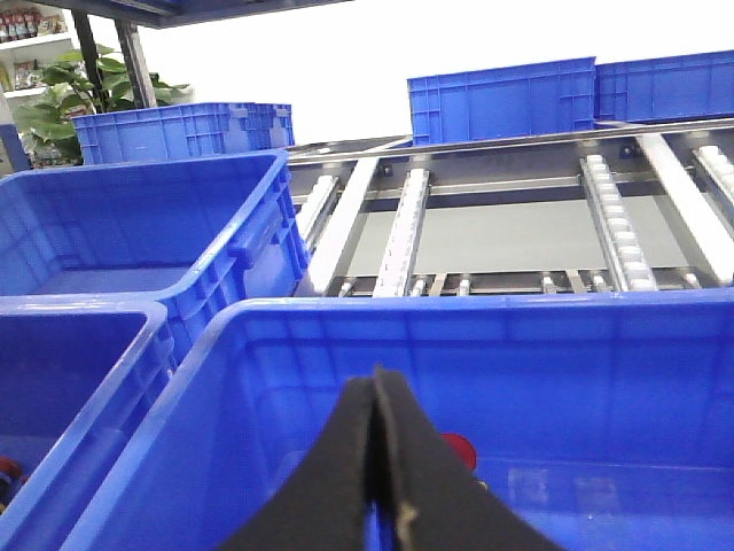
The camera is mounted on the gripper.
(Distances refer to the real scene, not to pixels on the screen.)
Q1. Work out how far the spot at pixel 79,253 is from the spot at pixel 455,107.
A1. about 82.2 cm

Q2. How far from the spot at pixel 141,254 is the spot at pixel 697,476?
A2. about 72.2 cm

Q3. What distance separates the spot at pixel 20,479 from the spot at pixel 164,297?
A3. about 22.1 cm

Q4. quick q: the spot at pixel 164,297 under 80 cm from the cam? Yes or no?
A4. yes

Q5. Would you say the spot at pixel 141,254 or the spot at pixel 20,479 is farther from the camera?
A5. the spot at pixel 141,254

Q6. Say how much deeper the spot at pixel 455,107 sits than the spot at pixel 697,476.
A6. about 84.5 cm

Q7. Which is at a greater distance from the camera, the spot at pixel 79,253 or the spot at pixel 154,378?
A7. the spot at pixel 79,253

